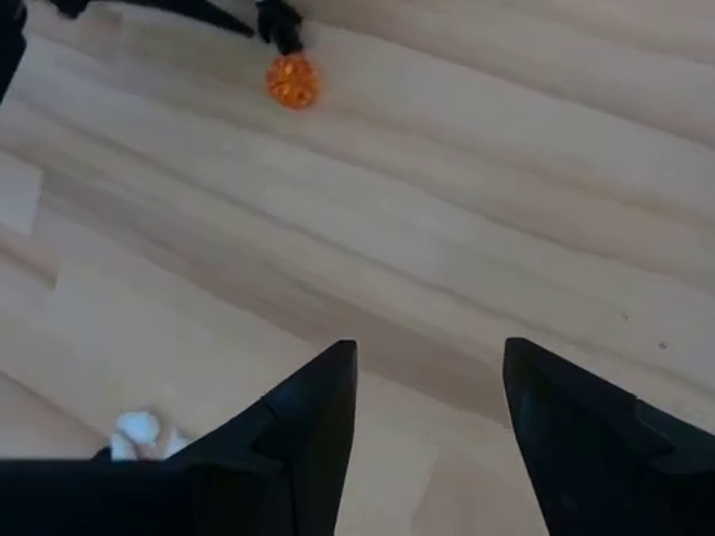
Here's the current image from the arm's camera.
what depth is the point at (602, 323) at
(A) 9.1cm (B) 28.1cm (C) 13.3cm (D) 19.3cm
(D) 19.3cm
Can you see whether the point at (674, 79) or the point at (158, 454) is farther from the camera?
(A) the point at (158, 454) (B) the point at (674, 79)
(A) the point at (158, 454)
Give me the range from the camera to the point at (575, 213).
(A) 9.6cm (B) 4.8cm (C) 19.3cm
(C) 19.3cm
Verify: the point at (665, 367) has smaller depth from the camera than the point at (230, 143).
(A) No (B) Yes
(B) Yes
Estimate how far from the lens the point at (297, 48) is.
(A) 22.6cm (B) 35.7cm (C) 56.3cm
(A) 22.6cm
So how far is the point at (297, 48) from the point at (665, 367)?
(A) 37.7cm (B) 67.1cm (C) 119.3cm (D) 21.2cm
(D) 21.2cm
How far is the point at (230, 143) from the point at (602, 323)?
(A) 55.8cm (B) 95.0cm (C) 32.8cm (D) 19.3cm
(D) 19.3cm
